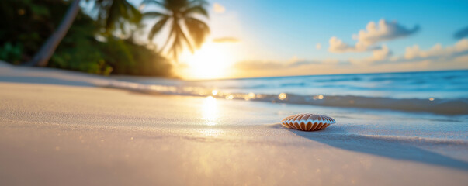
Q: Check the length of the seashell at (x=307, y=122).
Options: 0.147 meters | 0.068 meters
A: 0.068 meters
